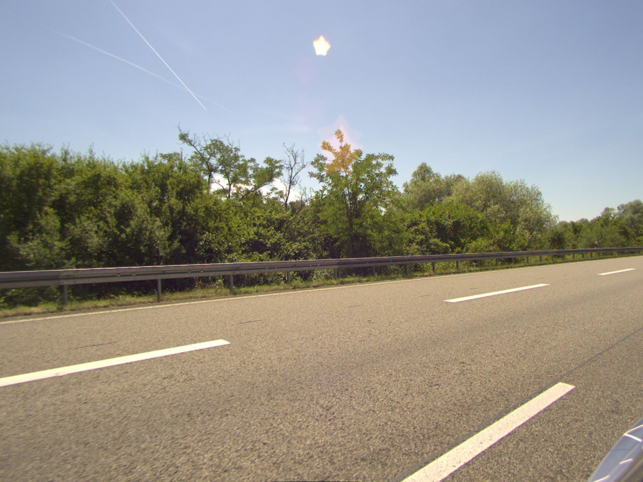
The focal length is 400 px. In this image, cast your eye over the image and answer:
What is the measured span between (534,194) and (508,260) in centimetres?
2136

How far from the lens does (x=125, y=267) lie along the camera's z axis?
1112cm

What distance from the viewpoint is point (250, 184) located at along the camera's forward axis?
1018 inches

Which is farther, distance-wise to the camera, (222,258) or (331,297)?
(222,258)

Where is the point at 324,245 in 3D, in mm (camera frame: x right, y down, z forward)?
(158, 246, 21623)

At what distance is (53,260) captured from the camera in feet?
33.7

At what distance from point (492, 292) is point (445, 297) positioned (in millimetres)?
2035

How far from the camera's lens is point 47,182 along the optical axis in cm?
1169

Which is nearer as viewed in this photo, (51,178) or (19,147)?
(19,147)

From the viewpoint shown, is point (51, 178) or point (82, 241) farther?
point (51, 178)

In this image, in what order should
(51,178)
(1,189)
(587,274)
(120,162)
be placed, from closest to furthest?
(1,189), (51,178), (120,162), (587,274)

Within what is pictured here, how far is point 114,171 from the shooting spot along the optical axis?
46.0 ft

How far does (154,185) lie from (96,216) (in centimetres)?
196

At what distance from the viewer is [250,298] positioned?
9.66 m

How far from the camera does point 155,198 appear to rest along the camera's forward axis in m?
13.6

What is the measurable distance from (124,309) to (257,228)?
8.56 m

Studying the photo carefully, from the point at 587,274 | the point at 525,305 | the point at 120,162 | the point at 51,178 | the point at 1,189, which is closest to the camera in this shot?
the point at 525,305

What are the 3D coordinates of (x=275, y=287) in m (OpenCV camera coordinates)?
(-1.33, 1.29, 11.61)

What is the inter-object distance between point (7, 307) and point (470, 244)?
2173 cm

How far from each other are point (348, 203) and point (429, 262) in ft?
16.3

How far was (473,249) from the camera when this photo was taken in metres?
23.2

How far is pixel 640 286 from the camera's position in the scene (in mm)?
12342

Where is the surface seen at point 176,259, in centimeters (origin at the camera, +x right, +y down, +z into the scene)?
(-435, 54, 1188)
